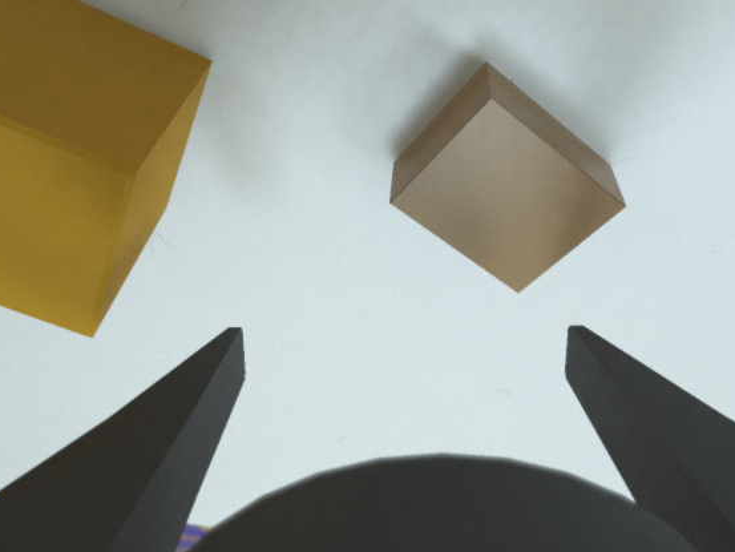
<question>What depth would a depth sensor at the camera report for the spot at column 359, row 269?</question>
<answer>0.235 m</answer>
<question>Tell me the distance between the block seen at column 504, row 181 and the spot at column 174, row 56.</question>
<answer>0.094 m</answer>
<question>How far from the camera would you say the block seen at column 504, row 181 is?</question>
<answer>0.183 m</answer>
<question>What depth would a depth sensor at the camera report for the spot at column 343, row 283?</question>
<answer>0.239 m</answer>
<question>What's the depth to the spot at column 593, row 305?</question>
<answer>0.236 m</answer>
